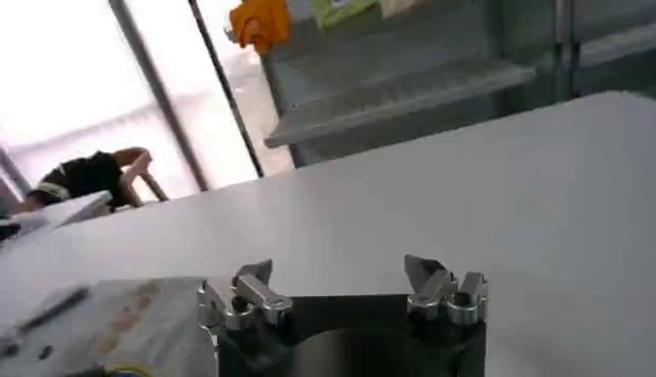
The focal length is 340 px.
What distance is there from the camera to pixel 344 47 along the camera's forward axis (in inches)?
55.11

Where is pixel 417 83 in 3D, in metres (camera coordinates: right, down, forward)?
(0.318, -0.413, 1.257)

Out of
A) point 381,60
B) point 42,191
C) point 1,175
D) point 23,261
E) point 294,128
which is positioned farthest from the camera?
point 1,175

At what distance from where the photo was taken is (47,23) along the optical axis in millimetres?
1759

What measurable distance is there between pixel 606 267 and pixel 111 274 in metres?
0.59

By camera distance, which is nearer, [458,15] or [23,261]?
[23,261]

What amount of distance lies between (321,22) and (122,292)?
0.90m

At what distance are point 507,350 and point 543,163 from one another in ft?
0.93

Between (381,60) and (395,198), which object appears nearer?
(395,198)

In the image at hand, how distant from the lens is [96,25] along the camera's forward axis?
172.9 centimetres

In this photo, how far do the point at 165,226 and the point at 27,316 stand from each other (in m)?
0.21

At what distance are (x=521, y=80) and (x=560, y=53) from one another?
0.437 feet

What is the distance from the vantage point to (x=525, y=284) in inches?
10.58

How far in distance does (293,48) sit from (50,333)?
4.253 ft

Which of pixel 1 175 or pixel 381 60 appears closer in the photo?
pixel 381 60

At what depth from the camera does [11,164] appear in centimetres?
215.8

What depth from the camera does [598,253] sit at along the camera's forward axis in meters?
0.27

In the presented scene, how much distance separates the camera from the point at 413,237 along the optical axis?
0.36 metres

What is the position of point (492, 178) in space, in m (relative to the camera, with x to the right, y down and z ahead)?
(0.201, -0.020, 0.424)

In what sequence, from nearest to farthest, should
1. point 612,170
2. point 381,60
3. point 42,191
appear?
point 612,170
point 381,60
point 42,191

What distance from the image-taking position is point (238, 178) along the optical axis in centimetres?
200.4

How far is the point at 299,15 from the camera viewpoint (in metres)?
1.04

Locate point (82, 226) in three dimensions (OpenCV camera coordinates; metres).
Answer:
(-0.550, 0.070, 0.740)
